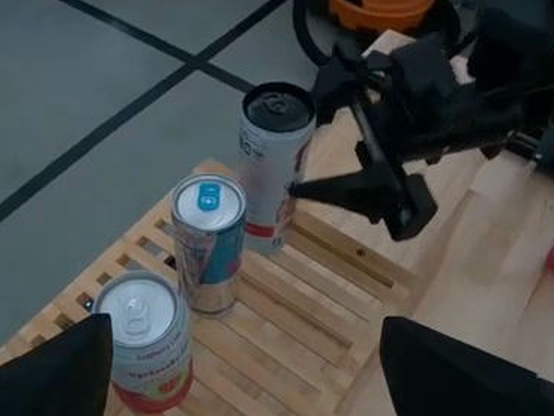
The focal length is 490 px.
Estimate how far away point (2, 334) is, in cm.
149.4
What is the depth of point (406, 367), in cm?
9.7
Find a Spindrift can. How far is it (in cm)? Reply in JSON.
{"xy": [277, 131], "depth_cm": 34.0}
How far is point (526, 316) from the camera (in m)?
0.620
